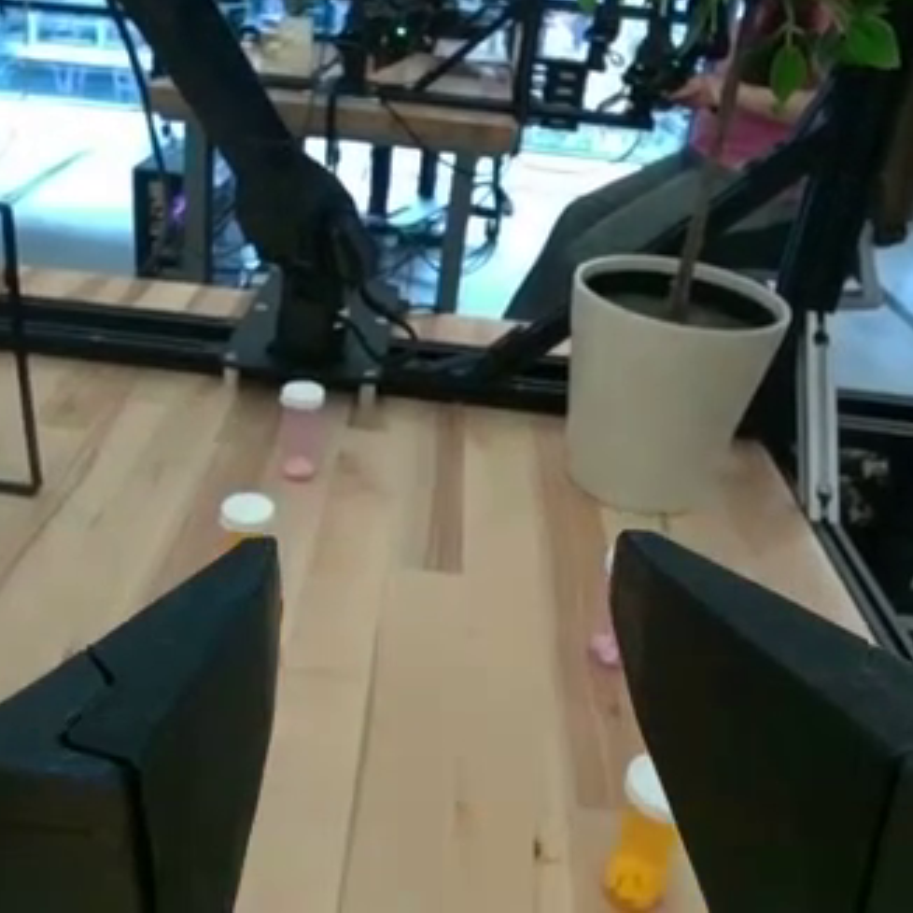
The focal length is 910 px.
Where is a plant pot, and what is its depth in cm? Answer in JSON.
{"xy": [667, 376], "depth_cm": 54.3}
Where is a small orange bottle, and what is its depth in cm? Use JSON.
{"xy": [642, 841], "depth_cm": 33.5}
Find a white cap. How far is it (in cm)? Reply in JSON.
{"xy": [301, 396], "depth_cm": 57.4}
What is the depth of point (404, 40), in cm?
223.6
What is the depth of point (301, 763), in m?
0.397
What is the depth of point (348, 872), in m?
0.352
